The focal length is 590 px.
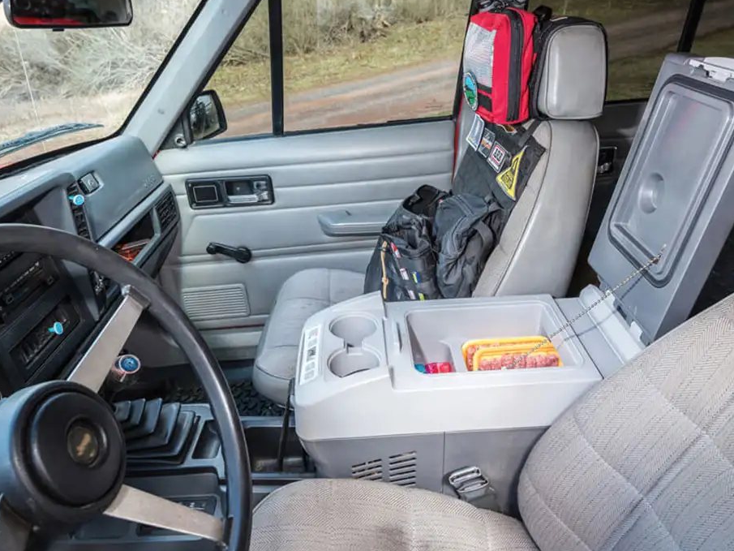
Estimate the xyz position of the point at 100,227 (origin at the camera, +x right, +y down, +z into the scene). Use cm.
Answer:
(-70, -13, 161)

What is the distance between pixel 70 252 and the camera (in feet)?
2.65

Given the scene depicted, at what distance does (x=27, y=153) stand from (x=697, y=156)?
5.41ft

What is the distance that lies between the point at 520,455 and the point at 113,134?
1.62 metres

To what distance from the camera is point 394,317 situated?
1422 millimetres

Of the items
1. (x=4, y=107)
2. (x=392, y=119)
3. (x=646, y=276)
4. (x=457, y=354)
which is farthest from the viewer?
(x=392, y=119)

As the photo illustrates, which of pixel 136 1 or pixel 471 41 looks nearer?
pixel 471 41

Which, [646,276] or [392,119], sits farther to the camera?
[392,119]

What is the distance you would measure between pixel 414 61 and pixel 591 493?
1.92 metres

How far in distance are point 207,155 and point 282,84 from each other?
0.37 m

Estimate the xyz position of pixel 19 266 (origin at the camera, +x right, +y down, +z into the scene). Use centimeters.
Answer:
(-72, -2, 127)

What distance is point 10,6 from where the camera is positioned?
1368 mm

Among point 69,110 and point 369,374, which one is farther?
point 69,110

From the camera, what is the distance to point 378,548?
1.04 m

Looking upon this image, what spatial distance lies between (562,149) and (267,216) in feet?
3.80

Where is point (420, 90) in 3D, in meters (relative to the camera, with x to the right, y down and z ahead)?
(0.22, -0.75, 2.39)

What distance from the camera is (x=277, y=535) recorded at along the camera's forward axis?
105 centimetres

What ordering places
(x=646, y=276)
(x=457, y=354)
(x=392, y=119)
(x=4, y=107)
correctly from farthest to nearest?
(x=392, y=119) > (x=4, y=107) > (x=457, y=354) > (x=646, y=276)

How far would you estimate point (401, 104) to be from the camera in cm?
235

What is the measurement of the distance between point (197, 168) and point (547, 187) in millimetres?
1263

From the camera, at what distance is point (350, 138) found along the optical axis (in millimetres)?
2171

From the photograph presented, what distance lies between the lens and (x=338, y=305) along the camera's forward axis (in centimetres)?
149

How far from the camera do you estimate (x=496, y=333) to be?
146cm
